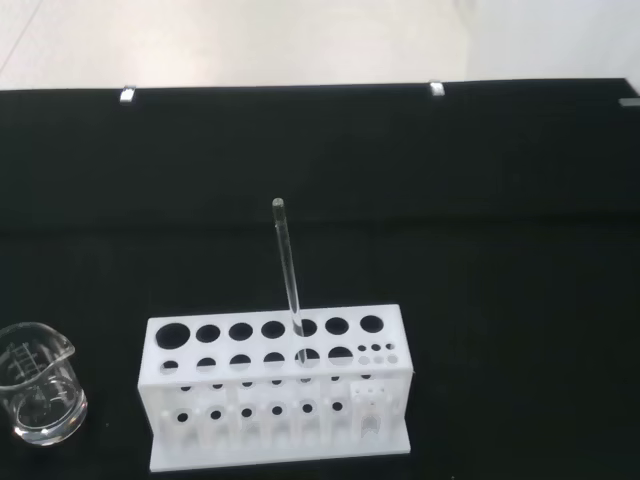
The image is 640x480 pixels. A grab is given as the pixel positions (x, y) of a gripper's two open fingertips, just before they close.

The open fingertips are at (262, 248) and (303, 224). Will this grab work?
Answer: Yes

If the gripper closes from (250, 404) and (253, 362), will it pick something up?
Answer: No

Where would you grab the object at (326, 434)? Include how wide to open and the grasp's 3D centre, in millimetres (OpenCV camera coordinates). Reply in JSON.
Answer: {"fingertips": [[269, 219], [270, 248]], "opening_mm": 30, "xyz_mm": [-38, -5, 446]}

